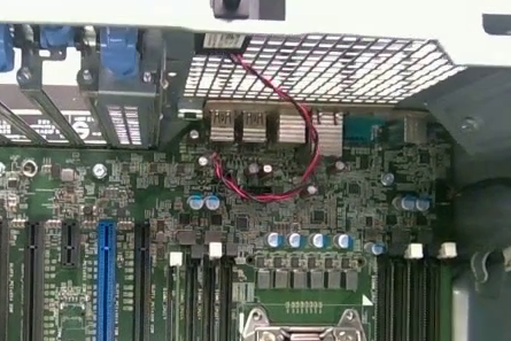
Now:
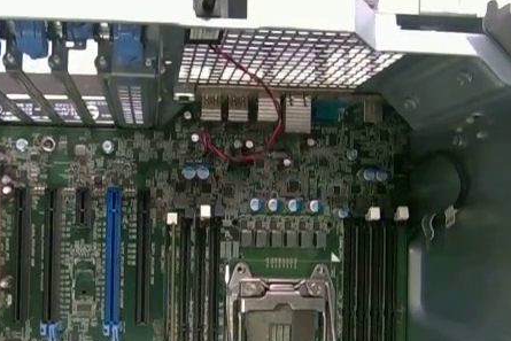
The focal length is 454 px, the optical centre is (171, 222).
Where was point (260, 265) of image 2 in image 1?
[278, 310]
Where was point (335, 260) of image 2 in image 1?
[367, 303]
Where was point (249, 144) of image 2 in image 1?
[267, 168]
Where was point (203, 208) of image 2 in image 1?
[213, 246]
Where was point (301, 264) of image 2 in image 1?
[327, 309]
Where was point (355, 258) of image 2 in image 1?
[390, 301]
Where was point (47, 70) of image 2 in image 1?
[17, 85]
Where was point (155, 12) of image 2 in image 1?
[159, 12]
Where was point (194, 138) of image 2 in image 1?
[202, 161]
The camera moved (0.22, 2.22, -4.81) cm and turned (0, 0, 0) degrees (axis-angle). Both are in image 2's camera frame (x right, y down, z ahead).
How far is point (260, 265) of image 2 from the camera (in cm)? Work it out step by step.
In image 1: (278, 310)
Lens distortion: small
Corrected for the turn = (278, 310) rotated by (0, 0, 0) degrees = (278, 310)
Shift in y = 310 − 265 = 45 px
Pixels from centre = 310 − 222 = 88 px
Depth = (focal length × move down − pixels from centre × move ahead) / shift = (454 × 2.22 − 88 × (-4.81)) / 45 = (1007.88 − (-423.28)) / 45 = 1431.16 / 45 = 31.8 cm
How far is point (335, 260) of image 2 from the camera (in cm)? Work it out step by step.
In image 1: (367, 303)
Lens distortion: small
Corrected for the turn = (367, 303) rotated by (0, 0, 0) degrees = (367, 303)
Shift in y = 303 − 260 = 43 px
Pixels from centre = 303 − 222 = 81 px
Depth = (focal length × move down − pixels from centre × move ahead) / shift = (454 × 2.22 − 81 × (-4.81)) / 43 = (1007.88 − (-389.61)) / 43 = 1397.49 / 43 = 32.5 cm
